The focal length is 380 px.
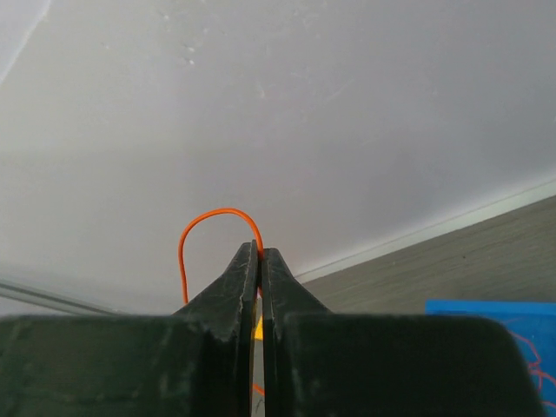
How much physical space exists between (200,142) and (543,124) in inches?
16.29

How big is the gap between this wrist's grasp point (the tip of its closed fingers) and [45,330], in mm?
117

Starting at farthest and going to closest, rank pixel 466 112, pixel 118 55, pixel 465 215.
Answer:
pixel 465 215
pixel 466 112
pixel 118 55

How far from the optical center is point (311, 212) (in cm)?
60.2

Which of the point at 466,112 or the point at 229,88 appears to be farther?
the point at 466,112

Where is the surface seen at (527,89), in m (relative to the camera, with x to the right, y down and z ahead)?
(0.269, -0.129, 0.410)

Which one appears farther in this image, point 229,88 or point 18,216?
point 18,216

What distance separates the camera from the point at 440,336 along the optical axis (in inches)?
1.33

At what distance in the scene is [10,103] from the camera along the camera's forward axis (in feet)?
1.356

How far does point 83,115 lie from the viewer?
431mm

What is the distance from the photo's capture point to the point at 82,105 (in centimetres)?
41.9

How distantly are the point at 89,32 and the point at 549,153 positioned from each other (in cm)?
55.8

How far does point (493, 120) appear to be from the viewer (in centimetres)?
44.6

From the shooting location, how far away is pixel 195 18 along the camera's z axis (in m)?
0.340

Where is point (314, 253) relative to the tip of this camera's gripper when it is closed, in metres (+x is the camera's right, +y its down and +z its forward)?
(0.076, 0.067, 0.561)

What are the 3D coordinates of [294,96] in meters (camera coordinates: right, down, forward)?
(0.018, -0.123, 0.415)

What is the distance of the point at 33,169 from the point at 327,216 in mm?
436

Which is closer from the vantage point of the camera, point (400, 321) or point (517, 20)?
point (400, 321)

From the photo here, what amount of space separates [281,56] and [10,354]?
1.250ft

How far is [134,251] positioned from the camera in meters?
0.706

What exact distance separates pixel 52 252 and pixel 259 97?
54.7 cm

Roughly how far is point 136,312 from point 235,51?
0.821m

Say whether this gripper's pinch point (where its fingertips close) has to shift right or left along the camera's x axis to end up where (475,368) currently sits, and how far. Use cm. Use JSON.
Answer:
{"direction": "right", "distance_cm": 2.4}

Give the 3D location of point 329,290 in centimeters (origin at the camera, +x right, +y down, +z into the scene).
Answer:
(9.7, 15.5, 71.3)

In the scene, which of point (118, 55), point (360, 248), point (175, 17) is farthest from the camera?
point (360, 248)

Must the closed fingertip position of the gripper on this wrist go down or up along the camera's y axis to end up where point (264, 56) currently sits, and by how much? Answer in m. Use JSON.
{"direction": "up", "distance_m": 0.169}

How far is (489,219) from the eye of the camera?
22.47 inches
